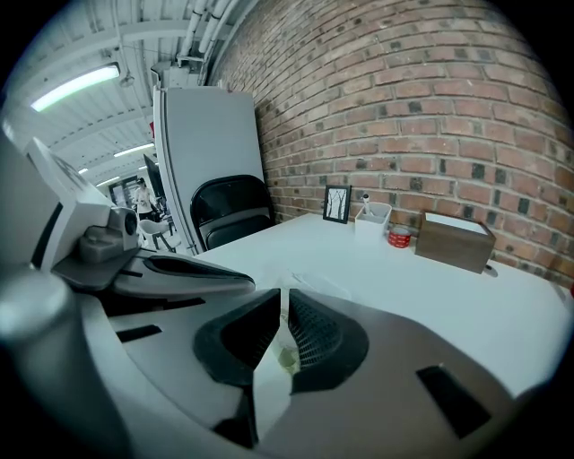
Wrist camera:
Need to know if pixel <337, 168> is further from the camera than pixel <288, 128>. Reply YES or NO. NO
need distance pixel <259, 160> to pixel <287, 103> 35.3 centimetres
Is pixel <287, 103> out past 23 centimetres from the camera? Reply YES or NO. YES
